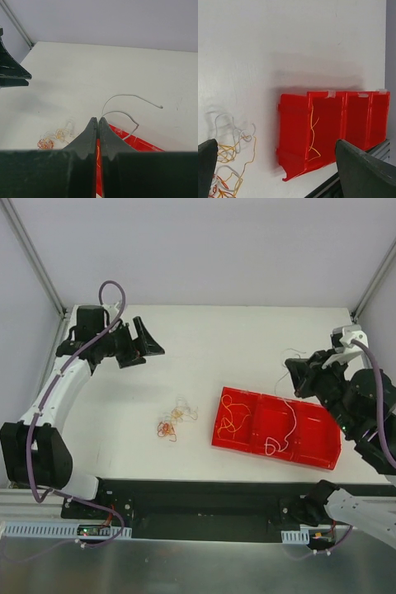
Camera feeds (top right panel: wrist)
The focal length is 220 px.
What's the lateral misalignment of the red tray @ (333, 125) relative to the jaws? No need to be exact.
right 12 cm
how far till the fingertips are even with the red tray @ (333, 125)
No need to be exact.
21 cm
